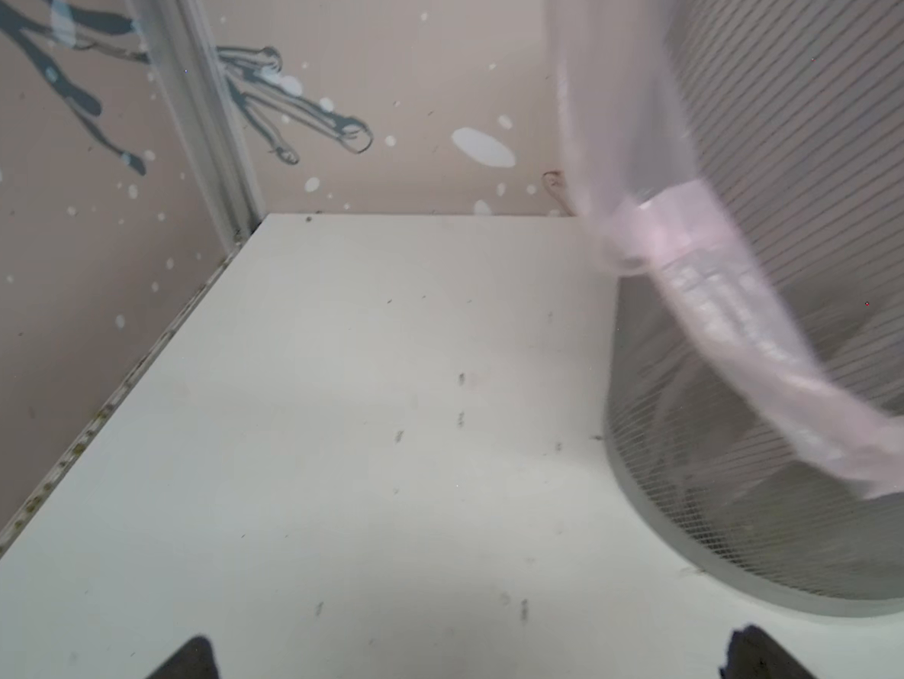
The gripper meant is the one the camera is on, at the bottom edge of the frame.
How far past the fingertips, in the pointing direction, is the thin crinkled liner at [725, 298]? 6.5 cm
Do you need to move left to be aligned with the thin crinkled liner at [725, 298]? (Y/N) N
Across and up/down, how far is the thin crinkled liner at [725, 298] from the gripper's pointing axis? right by 6.9 cm, up by 4.2 cm
